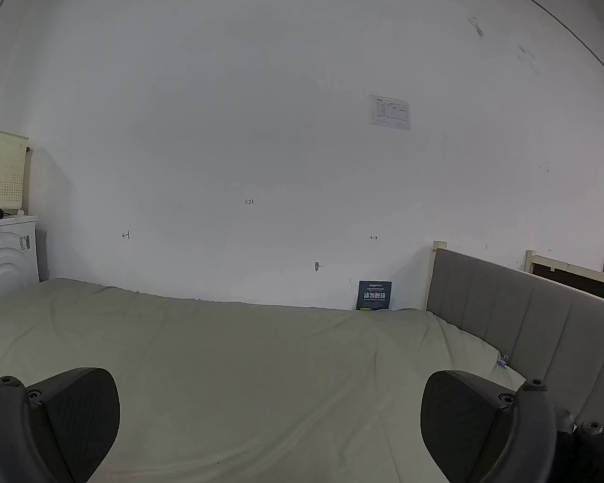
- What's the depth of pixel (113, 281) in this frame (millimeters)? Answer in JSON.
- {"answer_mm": 1204}
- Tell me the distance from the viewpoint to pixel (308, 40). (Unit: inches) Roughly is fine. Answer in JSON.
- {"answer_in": 46}
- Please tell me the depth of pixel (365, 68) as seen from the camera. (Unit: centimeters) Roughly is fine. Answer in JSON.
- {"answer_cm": 121}
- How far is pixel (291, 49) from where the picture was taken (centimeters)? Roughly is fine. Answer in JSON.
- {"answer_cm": 116}
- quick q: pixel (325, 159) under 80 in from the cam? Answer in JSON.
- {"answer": true}
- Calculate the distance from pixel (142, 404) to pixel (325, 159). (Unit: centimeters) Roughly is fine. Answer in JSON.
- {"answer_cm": 118}
